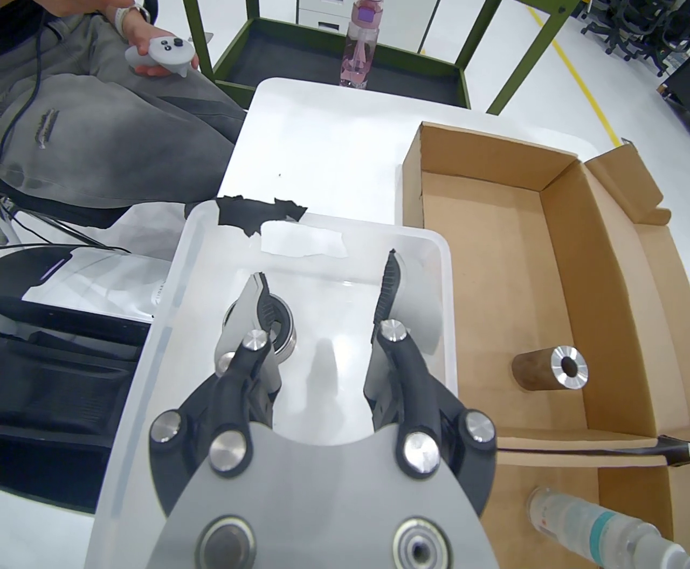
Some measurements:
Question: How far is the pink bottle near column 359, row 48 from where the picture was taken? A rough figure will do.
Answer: 60 cm

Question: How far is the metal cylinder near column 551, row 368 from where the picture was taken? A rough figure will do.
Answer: 22 cm

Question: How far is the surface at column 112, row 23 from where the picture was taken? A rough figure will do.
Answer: 40 cm

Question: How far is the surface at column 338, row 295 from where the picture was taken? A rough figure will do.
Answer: 28 cm

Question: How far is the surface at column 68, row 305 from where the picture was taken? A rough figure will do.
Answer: 45 cm

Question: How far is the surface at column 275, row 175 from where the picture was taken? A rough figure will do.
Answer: 33 cm

